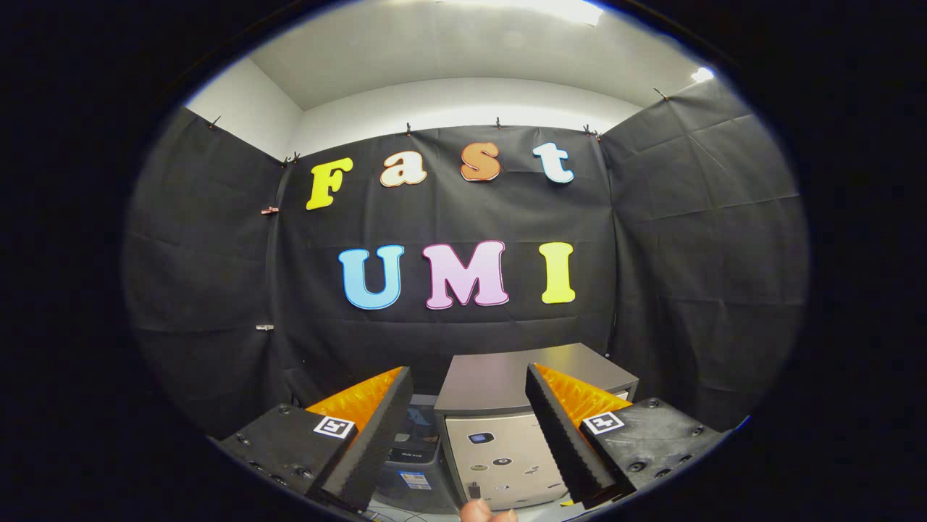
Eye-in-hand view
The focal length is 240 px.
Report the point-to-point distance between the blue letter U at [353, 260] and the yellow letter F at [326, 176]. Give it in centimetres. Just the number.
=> 60.4
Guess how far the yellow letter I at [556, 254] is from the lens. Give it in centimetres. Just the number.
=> 102.2
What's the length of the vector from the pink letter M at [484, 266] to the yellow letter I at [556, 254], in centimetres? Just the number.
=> 33.2
